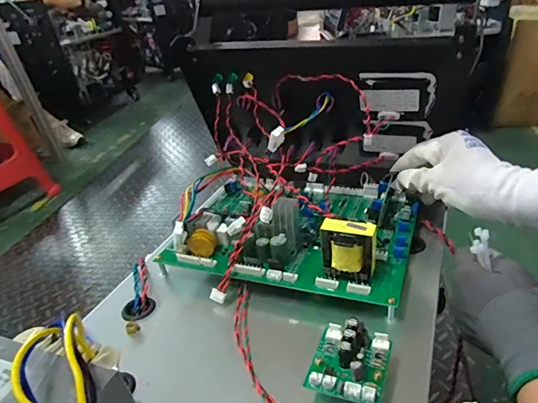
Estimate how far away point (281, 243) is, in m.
0.379
